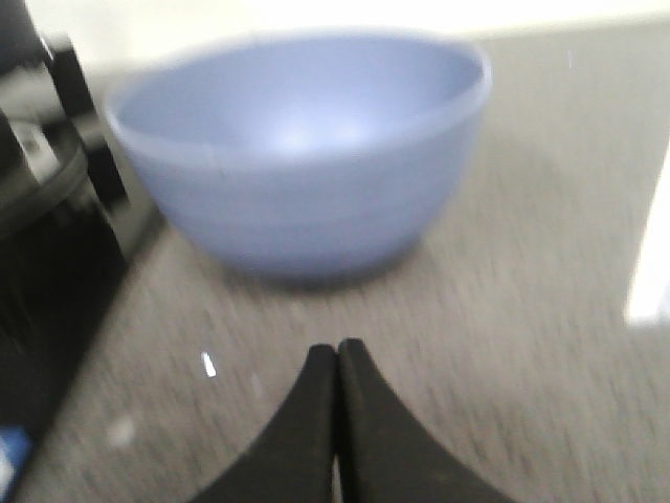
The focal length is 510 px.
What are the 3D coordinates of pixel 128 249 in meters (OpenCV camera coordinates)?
(-0.102, 0.004, 0.248)

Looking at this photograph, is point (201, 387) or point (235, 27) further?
point (235, 27)

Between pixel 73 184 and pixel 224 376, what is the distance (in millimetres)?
186

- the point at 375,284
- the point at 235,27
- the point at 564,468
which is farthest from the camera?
the point at 235,27

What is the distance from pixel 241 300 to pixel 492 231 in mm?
120

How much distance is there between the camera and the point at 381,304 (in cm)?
20.6

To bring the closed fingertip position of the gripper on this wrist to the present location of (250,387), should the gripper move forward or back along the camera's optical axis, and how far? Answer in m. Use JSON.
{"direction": "forward", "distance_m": 0.060}

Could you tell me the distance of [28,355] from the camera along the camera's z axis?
0.194 metres

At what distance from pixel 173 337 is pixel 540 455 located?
0.135 metres

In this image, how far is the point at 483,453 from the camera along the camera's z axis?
5.93 inches

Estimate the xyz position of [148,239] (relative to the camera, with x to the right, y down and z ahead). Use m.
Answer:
(-0.097, -0.001, 0.260)

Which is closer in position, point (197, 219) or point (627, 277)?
point (197, 219)

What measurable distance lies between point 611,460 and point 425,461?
105 mm

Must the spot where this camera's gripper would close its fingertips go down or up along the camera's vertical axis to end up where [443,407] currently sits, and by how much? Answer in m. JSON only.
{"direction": "down", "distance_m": 0.021}

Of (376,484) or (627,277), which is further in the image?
(627,277)

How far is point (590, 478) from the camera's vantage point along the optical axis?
0.142 m

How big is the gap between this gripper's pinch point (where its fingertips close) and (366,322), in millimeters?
82

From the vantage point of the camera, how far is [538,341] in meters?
0.184

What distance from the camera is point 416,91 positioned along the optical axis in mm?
246

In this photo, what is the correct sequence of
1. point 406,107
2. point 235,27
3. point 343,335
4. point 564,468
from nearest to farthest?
point 564,468 → point 343,335 → point 406,107 → point 235,27

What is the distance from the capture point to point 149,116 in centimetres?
22.4

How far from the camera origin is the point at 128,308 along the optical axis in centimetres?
21.6

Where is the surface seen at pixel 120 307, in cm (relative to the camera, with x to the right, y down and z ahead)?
(-9.2, 2.8, 21.7)

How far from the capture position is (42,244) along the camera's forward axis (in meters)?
0.259

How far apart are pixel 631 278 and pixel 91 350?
21.4 cm

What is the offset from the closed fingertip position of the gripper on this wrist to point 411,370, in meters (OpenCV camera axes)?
(0.025, 0.013, 0.061)

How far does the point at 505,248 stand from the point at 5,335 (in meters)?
0.211
